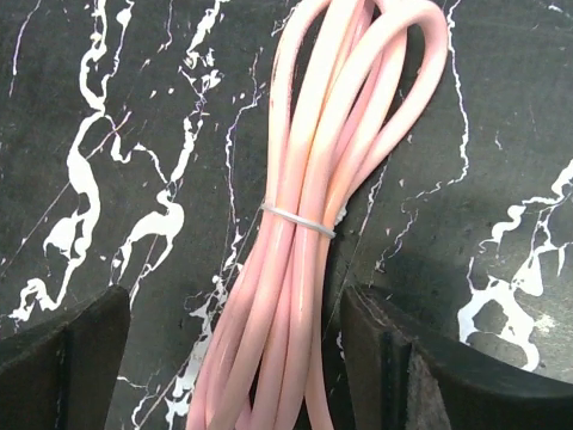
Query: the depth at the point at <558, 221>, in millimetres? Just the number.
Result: 150
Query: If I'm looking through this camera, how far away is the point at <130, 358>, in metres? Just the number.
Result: 0.183
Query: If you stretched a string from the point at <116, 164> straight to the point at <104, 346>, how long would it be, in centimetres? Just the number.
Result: 9.5
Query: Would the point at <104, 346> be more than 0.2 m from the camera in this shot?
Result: no
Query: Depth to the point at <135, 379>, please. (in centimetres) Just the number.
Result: 18.2
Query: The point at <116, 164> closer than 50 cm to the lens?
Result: yes
